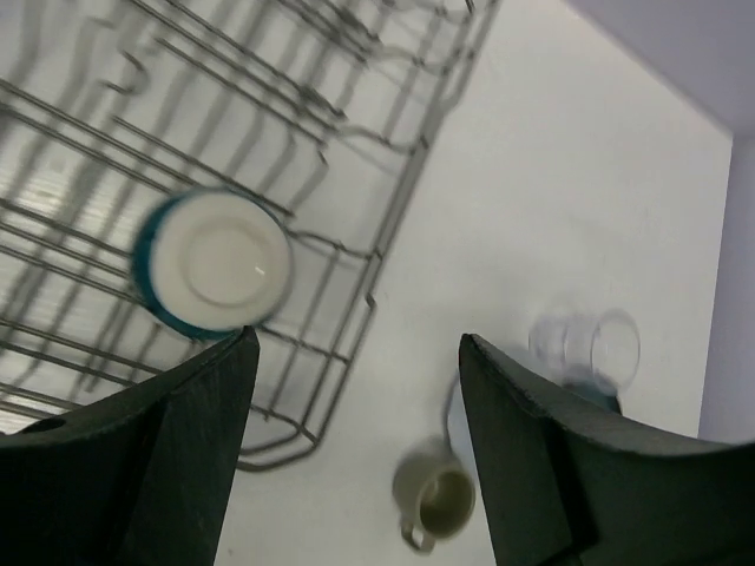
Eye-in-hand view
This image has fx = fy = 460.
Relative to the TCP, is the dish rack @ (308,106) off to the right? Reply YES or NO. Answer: NO
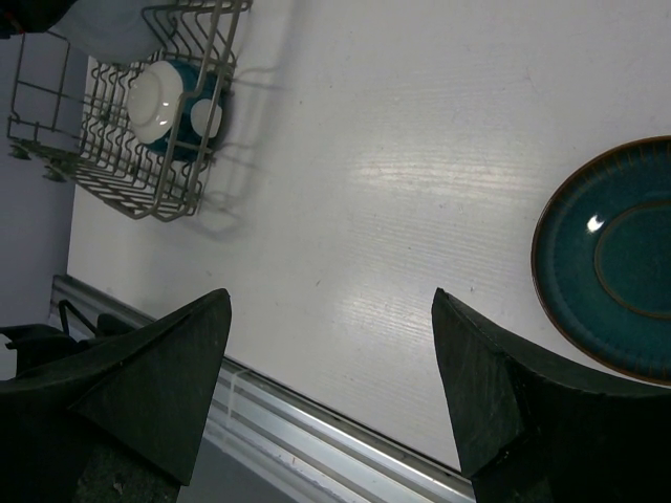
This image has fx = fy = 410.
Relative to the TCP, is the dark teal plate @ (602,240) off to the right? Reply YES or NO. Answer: YES
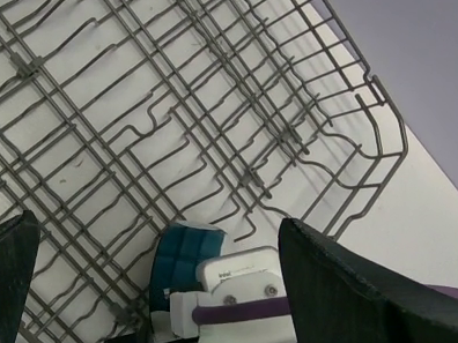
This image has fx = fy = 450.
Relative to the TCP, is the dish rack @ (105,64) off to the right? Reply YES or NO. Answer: NO
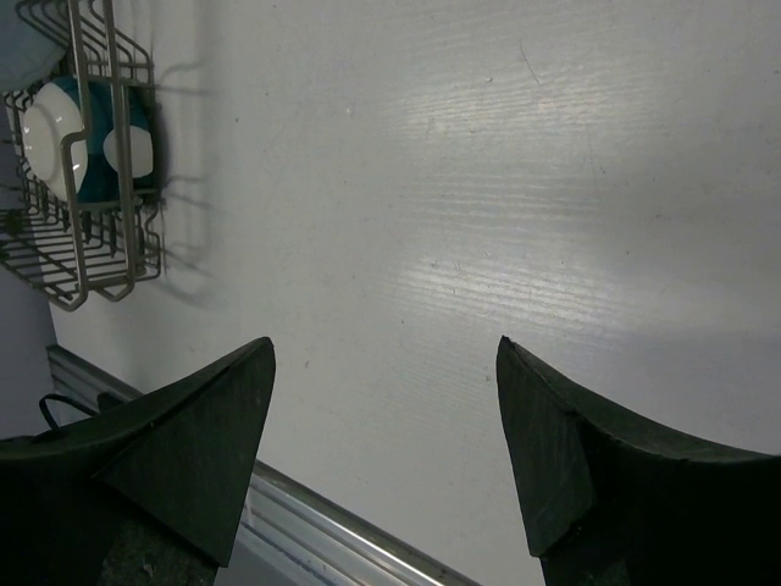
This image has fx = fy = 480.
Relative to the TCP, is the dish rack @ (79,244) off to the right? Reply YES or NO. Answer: NO
